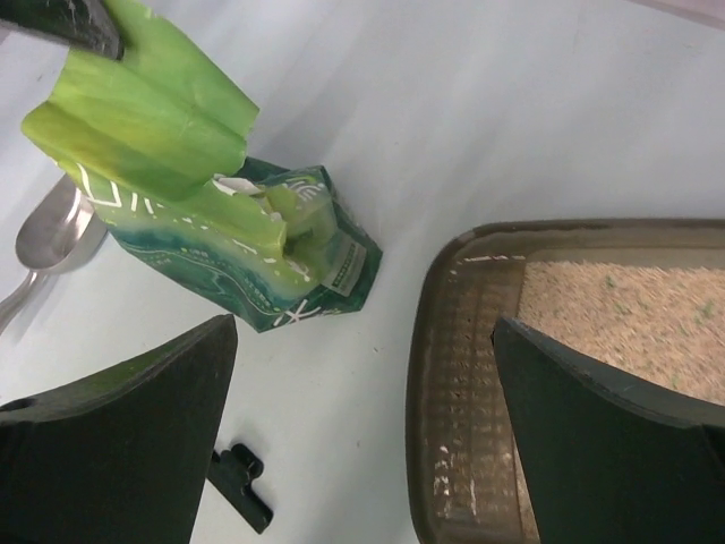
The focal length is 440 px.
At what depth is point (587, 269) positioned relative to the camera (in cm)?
36.9

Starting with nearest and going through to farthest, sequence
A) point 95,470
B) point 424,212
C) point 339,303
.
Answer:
point 95,470, point 339,303, point 424,212

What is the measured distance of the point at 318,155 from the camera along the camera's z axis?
45.9cm

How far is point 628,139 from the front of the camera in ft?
1.287

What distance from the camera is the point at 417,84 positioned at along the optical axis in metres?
0.453

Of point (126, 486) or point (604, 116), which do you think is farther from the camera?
point (604, 116)

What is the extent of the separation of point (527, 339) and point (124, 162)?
24.1cm

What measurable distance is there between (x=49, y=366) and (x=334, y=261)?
36.8cm

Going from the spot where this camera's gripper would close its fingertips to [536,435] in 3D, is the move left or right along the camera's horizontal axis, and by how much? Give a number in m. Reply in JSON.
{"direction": "right", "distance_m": 0.044}

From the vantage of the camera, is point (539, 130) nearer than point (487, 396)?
No

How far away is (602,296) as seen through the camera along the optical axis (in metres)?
0.361

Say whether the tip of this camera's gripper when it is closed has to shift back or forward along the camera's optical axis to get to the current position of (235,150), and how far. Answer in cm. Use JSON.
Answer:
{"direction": "forward", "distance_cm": 11.9}

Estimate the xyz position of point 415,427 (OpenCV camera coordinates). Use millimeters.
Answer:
(34, 108, 312)

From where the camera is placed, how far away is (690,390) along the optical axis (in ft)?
1.078

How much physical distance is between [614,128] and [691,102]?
6.7 cm

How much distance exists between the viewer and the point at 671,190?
1.228ft

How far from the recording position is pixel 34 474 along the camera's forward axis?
60 mm

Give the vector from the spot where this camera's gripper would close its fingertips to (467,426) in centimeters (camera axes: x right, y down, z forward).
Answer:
(6.9, 8.6, 15.2)

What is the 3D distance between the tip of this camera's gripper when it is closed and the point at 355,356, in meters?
0.259

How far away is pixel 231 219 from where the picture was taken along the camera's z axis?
0.239 meters

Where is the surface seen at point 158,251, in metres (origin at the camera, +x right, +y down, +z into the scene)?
(-0.157, -0.018, 0.330)

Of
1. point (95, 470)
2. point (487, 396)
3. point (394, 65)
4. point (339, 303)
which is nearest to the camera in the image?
point (95, 470)

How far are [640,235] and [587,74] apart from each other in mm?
207

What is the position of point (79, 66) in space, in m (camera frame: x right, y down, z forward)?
(-0.156, -0.113, 0.238)

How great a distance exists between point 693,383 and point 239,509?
0.383 m

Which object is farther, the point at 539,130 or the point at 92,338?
the point at 92,338

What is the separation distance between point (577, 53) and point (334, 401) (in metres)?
0.401
